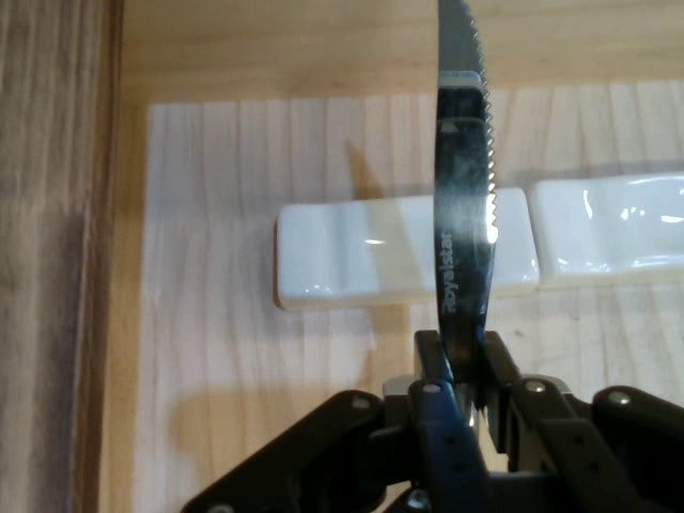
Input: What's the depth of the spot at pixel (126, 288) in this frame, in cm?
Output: 30.1
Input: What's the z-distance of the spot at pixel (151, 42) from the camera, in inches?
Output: 10.2
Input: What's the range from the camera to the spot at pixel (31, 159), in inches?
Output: 7.4
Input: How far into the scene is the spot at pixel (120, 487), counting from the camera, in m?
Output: 0.280
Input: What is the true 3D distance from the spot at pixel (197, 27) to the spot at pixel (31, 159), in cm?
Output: 9.3
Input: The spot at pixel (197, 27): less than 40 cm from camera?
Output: yes
